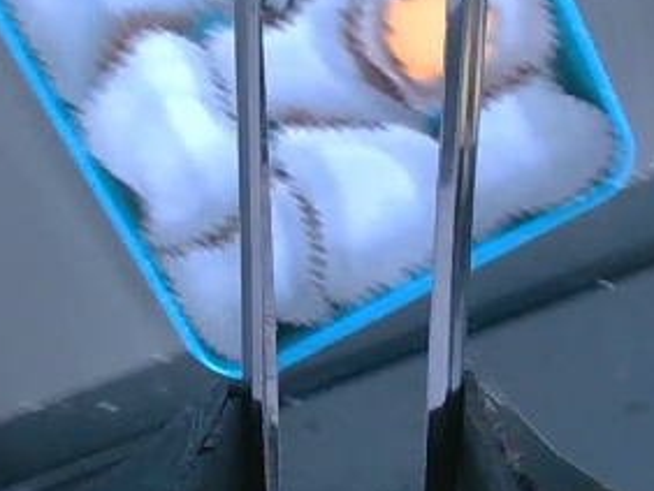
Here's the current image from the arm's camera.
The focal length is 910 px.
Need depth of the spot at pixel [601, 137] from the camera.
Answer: 34.7 centimeters.
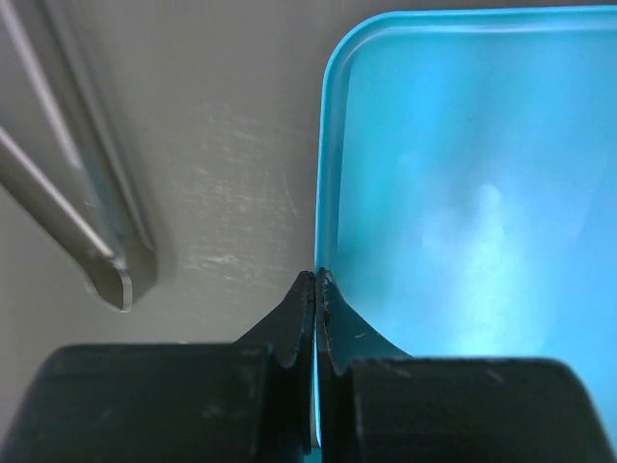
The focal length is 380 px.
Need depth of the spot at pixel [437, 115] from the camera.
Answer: 14.0 centimeters.
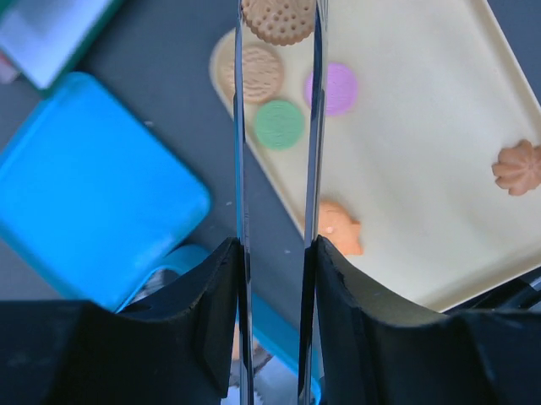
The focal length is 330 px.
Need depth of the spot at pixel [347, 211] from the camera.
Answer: 30.2 centimeters.
